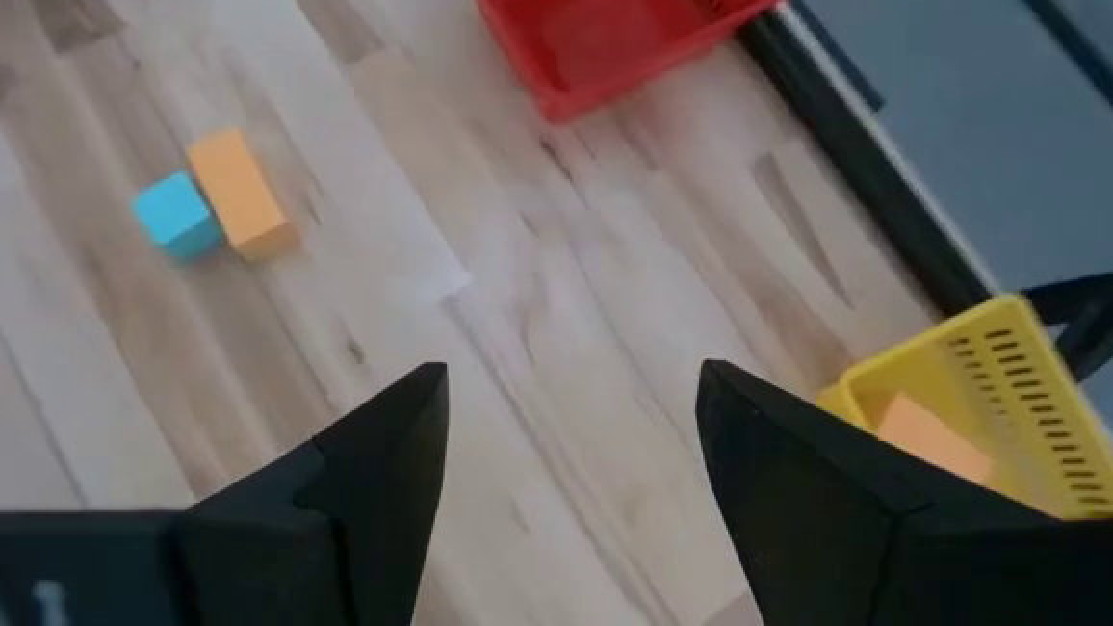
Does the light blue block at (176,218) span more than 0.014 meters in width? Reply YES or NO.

YES

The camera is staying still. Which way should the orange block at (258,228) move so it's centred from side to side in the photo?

right

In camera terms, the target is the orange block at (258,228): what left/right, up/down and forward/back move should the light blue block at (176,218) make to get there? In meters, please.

0.040 meters to the right; 0.004 meters down; 0.004 meters forward

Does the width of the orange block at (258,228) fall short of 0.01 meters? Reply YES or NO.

NO

